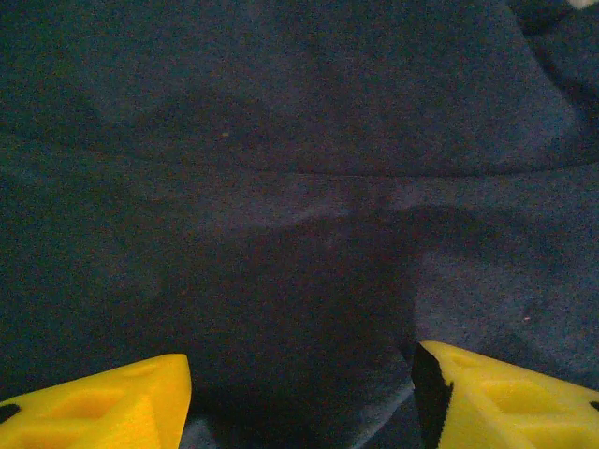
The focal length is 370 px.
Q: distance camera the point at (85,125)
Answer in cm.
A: Depth: 10.2 cm.
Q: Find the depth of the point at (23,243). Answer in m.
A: It's 0.105 m away.
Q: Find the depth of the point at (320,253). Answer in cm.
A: 10.4 cm.
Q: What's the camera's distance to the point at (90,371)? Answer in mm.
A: Roughly 106 mm from the viewpoint.
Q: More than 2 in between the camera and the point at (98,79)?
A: Yes
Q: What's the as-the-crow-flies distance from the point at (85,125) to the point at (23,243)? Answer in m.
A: That's roughly 0.038 m.
